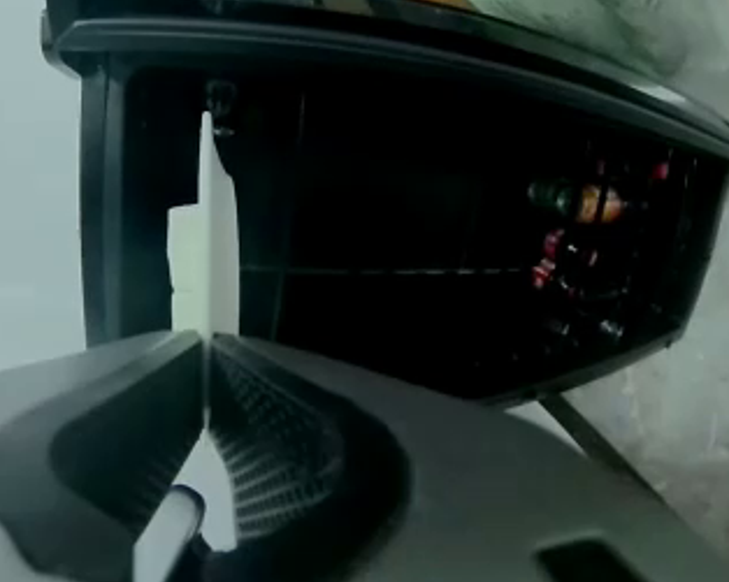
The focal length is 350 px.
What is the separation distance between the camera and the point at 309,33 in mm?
154

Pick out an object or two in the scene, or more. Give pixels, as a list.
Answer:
- plate [217, 244]

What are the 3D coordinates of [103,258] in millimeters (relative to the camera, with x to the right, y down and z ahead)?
(-190, -13, 216)

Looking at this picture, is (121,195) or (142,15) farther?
(121,195)

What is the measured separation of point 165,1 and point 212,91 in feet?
0.383

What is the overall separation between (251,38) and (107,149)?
0.133m

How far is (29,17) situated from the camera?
31.5 cm

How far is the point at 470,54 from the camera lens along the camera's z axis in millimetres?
201

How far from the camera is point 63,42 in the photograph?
10.0cm

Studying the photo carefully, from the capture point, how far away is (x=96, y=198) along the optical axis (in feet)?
0.635

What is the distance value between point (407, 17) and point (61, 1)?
0.638 feet

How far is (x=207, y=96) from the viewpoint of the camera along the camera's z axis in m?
0.227

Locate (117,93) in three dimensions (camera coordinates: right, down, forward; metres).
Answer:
(-0.158, -0.126, 0.165)

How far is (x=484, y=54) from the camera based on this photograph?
20.6cm

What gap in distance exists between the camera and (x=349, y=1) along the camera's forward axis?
6.17 inches

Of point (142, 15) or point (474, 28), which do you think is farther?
point (474, 28)

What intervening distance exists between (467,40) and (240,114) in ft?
0.609
